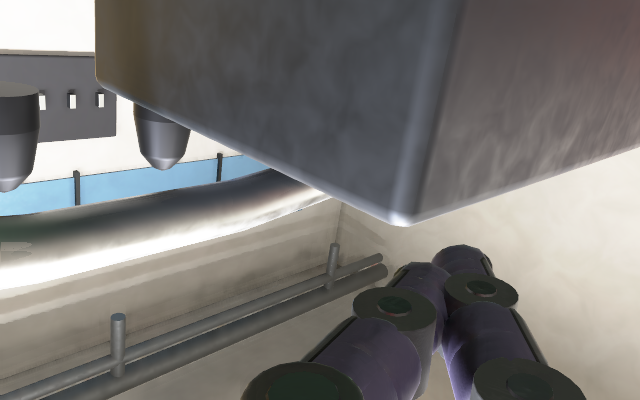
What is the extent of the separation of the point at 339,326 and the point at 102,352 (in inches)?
199.57

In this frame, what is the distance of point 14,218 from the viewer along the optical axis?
2.381 ft

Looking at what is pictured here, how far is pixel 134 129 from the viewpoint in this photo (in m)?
4.241

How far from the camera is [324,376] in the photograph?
0.086m

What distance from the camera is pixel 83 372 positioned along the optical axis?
3.561 meters

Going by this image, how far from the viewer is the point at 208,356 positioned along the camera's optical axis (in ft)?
15.663

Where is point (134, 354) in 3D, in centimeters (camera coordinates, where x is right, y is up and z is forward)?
(-132.3, -110.2, 381.3)

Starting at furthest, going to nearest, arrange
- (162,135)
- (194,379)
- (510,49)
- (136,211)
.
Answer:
(194,379) > (162,135) > (136,211) > (510,49)

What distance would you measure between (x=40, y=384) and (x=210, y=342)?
1282 mm

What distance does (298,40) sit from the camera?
580 mm

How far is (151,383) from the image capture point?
4364 millimetres

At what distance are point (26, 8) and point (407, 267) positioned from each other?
3987 mm

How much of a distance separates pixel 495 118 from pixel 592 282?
4668 mm

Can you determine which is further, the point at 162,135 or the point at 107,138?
the point at 107,138

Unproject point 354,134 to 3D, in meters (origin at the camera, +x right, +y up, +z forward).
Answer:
(0.035, 0.067, 0.547)

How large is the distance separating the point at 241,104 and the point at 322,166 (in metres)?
0.153

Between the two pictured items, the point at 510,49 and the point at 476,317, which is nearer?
the point at 476,317

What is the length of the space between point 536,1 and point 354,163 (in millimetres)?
252

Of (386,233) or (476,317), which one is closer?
(476,317)

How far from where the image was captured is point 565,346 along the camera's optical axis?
192.63 inches

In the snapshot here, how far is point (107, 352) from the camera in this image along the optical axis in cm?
463.4

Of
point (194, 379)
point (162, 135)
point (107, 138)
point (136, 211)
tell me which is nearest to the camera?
point (136, 211)

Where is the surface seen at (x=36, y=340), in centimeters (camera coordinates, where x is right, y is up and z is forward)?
(-226.8, -112.4, 427.5)
